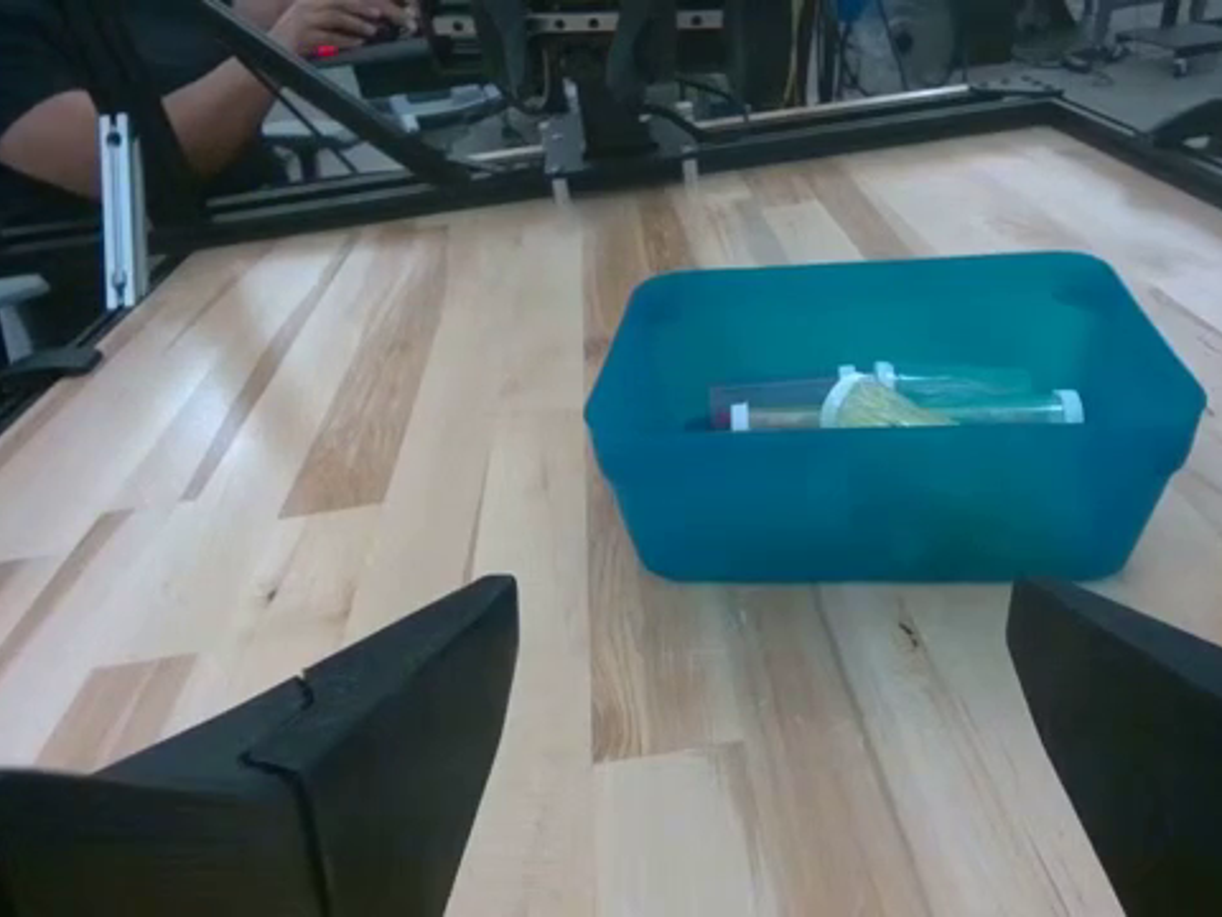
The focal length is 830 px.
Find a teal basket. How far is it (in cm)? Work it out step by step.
Location: (935, 505)
Edge pixels: (592, 428), (1202, 411)
Apparent size = √((1202 − 592)² + (428 − 411)²) = 610 px
True size ≈ 17.7 cm
Distance = focal length × true size / apparent size = 830 × 17.7 / 610 = 24.1 cm
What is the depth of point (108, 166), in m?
0.604
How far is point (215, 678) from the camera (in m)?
0.282
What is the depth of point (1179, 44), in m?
3.182
